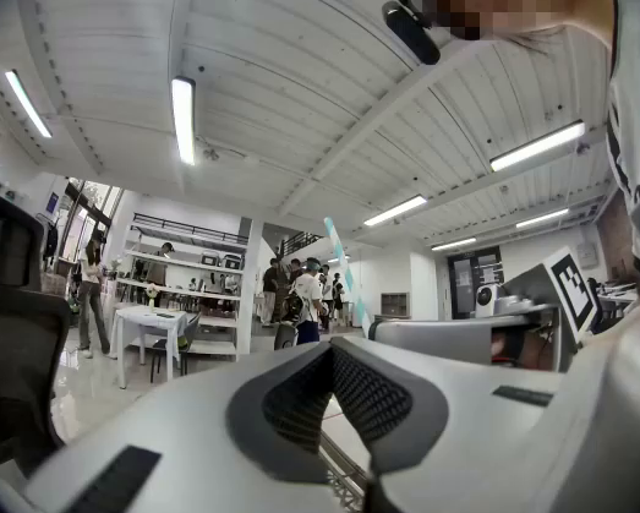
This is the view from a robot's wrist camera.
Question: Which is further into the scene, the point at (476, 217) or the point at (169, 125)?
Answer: The point at (476, 217)

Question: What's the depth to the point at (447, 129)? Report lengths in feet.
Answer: 4.8 ft

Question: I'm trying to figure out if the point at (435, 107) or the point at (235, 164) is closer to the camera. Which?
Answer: The point at (435, 107)

